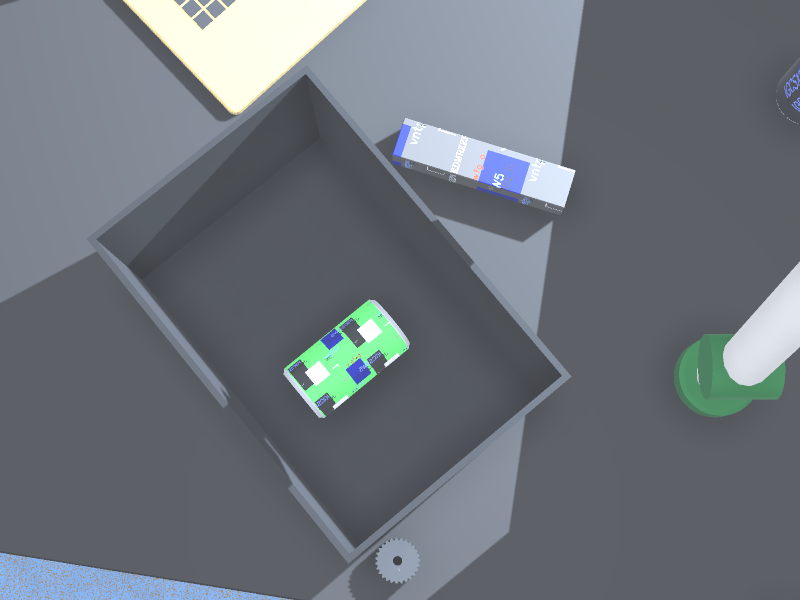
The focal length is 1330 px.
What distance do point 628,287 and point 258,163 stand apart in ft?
1.37

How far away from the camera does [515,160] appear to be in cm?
141.6

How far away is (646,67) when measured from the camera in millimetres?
1470

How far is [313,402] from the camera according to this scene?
134.8 cm

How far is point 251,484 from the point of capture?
140.0 cm

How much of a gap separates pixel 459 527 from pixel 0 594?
109.1cm

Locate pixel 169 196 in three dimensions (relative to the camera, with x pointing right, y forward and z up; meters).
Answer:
(-0.219, 1.262, 0.098)

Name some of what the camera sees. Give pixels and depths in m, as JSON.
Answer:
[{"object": "can", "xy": [347, 358], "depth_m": 1.351}]

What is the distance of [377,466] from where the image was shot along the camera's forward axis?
140.0 cm

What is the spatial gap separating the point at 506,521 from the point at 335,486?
183 mm

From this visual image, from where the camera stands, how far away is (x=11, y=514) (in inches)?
54.95

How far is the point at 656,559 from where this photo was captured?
1.39 m

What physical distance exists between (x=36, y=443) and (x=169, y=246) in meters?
0.25

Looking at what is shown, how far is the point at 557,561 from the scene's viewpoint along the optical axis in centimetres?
138.7

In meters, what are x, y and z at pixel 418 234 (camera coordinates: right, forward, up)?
(0.019, 1.338, 0.066)
